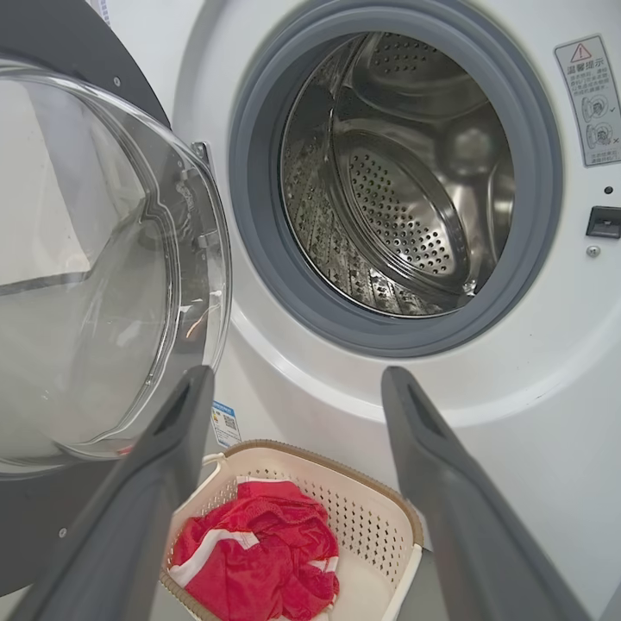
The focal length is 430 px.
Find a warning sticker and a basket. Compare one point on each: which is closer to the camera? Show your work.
Warning sticker: at (581, 54), depth: about 26.0 cm
Basket: at (374, 518), depth: about 50.2 cm
Depths: 26.0 < 50.2
Closer to the camera: warning sticker
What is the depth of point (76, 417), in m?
0.270
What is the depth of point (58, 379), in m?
0.259
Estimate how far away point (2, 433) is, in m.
0.242
